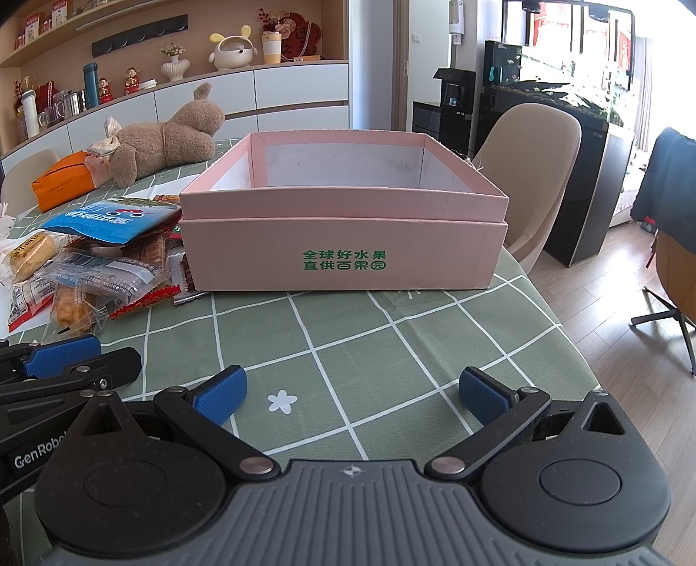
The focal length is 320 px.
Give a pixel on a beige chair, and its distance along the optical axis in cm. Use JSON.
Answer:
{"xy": [530, 174], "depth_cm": 77.2}

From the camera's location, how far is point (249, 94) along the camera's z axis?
1.097 m

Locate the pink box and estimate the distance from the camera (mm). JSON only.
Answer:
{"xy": [343, 244], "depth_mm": 183}

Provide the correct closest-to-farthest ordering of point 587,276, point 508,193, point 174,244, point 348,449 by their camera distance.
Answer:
point 348,449 → point 174,244 → point 508,193 → point 587,276

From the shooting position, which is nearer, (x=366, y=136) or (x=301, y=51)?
(x=366, y=136)

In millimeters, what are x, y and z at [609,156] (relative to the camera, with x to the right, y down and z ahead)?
(1384, -735, 1211)

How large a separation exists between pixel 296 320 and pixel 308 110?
1321 millimetres

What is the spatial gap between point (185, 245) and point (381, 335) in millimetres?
128

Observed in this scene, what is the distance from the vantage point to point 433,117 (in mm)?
1874

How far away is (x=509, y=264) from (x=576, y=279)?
5.624 ft

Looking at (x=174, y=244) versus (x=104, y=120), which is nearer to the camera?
(x=174, y=244)

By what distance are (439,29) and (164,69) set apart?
2610 mm

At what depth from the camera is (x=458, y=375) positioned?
0.158 metres

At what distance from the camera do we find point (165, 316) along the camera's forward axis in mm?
190

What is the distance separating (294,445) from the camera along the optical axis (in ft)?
0.423

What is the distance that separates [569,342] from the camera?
17.0 cm

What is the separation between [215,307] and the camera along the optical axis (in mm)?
198

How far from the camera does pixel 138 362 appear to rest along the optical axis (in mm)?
150

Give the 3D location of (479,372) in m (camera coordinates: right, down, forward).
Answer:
(0.051, 0.031, 0.120)
